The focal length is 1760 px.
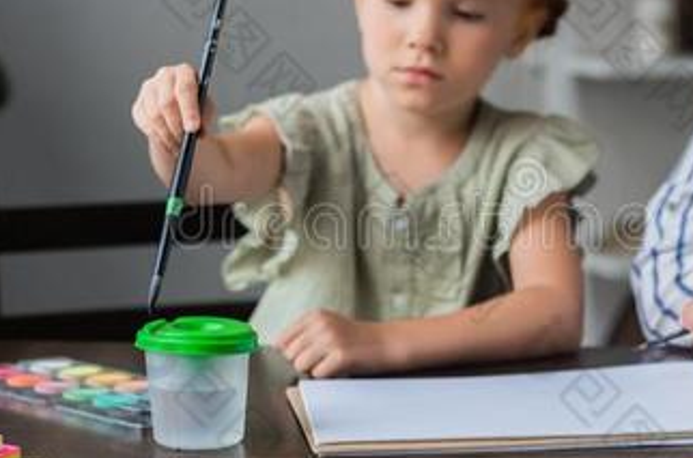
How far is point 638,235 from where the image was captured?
10.8 feet

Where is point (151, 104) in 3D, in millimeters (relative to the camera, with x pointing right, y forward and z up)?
(-153, 1392, 98)

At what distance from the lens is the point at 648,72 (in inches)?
134

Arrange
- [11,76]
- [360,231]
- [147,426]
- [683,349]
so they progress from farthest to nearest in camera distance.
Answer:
[11,76], [360,231], [683,349], [147,426]

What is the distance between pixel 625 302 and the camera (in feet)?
11.4

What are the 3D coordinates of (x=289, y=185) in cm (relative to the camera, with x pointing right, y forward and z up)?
(-6, 179, 4)

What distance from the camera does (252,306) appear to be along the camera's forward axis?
6.70 ft

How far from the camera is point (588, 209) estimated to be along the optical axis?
11.5ft

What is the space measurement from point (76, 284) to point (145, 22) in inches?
20.7

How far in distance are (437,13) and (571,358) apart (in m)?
0.38

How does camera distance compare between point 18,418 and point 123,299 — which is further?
point 123,299

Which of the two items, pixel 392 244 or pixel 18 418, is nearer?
pixel 18 418

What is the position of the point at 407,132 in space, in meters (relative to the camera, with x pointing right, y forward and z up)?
(0.06, 1.85, 0.10)

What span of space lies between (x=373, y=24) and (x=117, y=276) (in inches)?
71.2

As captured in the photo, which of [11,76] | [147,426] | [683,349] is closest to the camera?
[147,426]

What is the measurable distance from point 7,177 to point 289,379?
206cm

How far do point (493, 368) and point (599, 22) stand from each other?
207 centimetres

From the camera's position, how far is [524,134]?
5.93 ft

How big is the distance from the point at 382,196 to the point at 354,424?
1.95ft

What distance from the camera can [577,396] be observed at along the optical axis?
1.35 meters

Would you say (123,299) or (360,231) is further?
(123,299)

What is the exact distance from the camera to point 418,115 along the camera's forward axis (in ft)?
6.02

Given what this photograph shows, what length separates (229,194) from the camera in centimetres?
173
